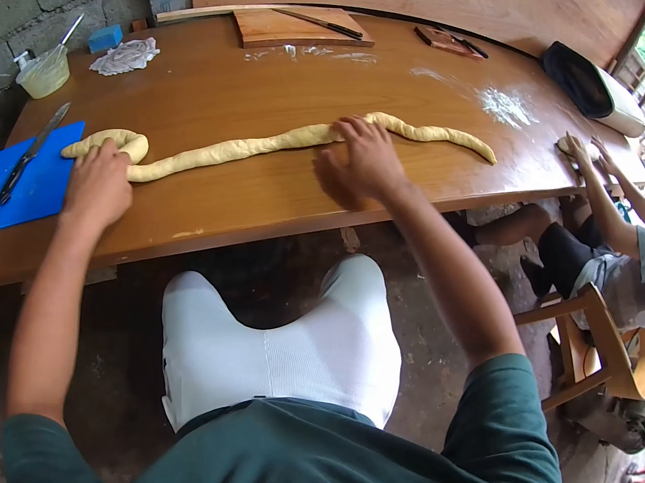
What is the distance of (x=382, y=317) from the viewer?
0.653 meters

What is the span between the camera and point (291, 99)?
1.931ft

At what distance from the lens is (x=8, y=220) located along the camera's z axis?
335 mm

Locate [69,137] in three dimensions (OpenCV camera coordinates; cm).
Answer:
(-49.5, -21.7, 43.9)

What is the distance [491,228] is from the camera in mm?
1139

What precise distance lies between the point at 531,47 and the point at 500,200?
47.20 inches

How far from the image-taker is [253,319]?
1144mm

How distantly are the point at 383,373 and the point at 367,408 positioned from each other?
0.081 m

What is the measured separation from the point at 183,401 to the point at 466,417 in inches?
18.69

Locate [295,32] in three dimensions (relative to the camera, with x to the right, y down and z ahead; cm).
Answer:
(-5.3, -55.4, 68.4)

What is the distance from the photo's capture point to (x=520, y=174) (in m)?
0.609

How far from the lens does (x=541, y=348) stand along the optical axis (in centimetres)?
121.5

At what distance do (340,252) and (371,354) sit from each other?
2.505ft

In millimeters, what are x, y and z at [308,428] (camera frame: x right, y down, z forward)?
(-11, 243, 351)

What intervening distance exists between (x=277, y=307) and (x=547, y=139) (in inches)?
45.20

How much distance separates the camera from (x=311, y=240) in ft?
4.288

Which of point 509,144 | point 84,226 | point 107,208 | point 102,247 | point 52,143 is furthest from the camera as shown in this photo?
point 509,144

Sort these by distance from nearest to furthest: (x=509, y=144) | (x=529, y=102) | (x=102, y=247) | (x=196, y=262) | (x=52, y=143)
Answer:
(x=102, y=247) < (x=52, y=143) < (x=509, y=144) < (x=529, y=102) < (x=196, y=262)

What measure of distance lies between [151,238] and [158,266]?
2.984ft

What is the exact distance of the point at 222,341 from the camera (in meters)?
0.556

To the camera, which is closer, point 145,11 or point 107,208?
point 107,208

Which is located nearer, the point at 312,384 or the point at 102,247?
the point at 102,247

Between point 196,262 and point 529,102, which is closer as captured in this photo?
point 529,102
